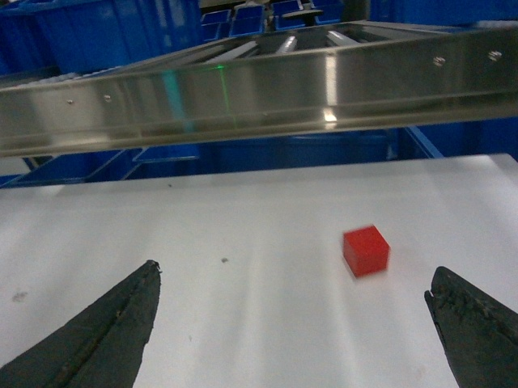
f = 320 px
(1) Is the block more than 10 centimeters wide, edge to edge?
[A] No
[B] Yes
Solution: [A]
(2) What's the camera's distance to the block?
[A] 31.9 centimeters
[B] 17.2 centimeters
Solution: [A]
